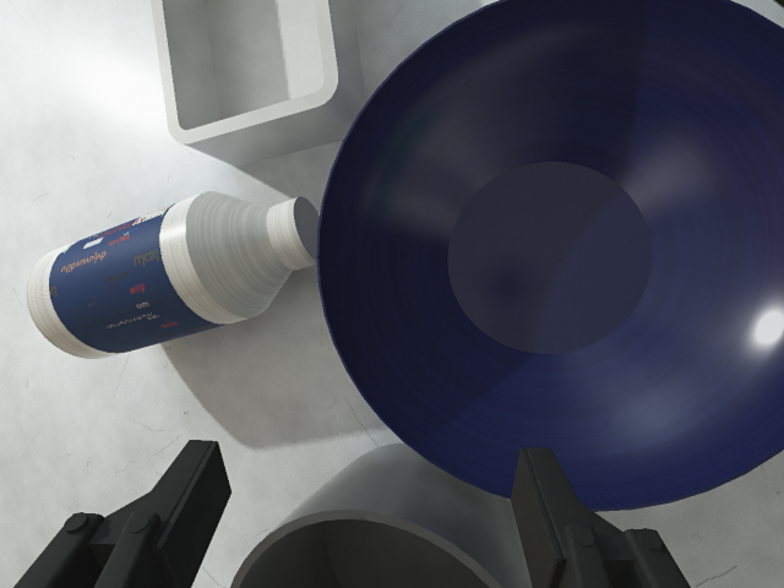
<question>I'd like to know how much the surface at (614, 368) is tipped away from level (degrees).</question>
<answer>33</answer>
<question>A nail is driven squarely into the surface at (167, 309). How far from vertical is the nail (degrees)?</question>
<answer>40</answer>
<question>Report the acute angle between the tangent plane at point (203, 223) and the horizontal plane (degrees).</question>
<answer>39</answer>
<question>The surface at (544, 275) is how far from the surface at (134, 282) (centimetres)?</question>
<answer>17.4</answer>
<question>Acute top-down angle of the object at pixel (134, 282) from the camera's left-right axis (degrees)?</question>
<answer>15</answer>
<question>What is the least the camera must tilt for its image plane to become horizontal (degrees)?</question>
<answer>15</answer>
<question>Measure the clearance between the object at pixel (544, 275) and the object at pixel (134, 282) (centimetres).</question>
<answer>1.1</answer>
